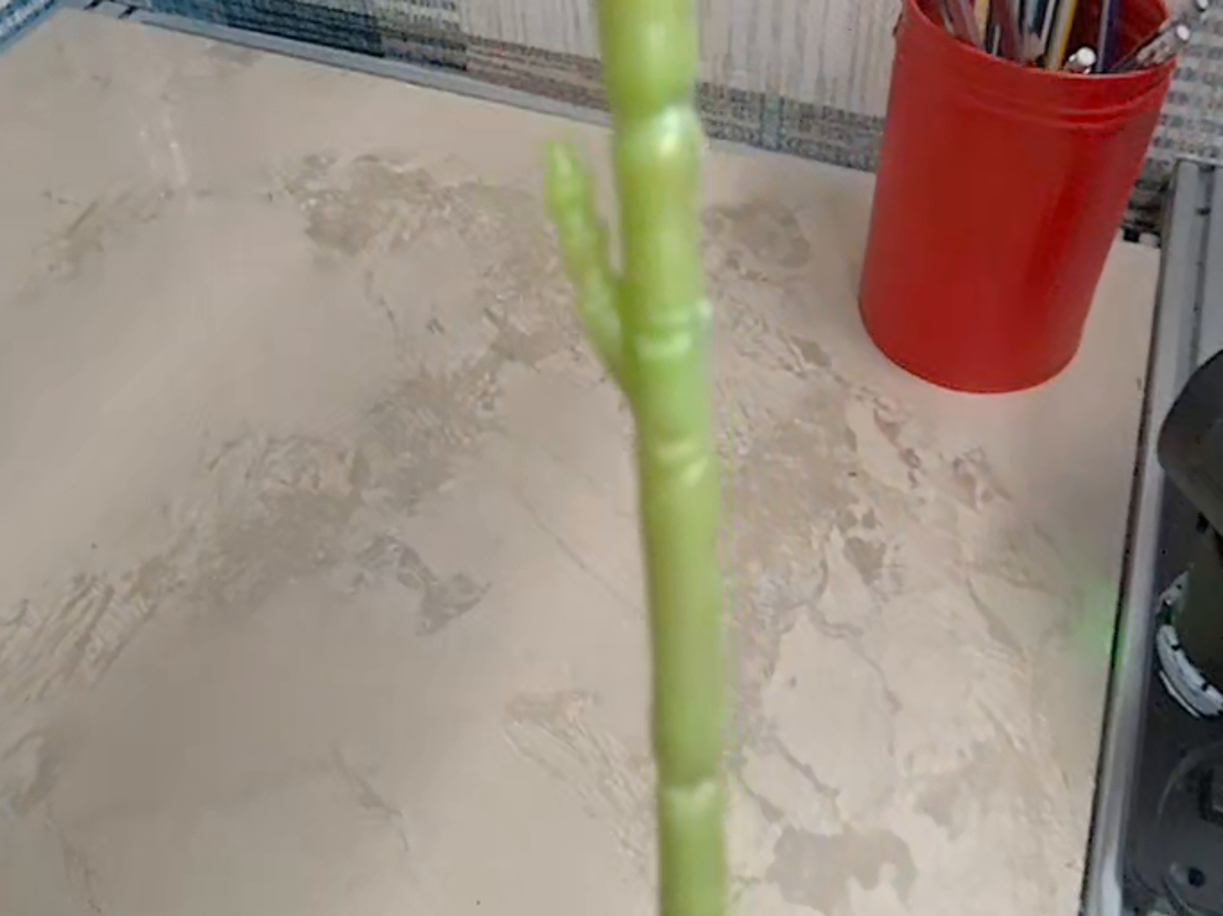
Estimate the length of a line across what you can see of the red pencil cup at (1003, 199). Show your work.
True span ≈ 10.4 cm
Edge pixels: (879, 158), (1118, 238)
Span in pixels = √((1118 − 879)² + (238 − 158)²) = 252 px
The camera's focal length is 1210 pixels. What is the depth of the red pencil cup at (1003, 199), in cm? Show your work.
Distance from the camera = focal length × true span / span in pixels = 1210 × 10.4 / 252 = 49.9 cm
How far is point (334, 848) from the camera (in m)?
0.42
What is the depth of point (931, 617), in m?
0.47
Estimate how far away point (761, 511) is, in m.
0.51
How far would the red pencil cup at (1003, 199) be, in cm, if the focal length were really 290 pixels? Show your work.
Distance from the camera = focal length × true span / span in pixels = 290 × 10.4 / 252 = 12.0 cm
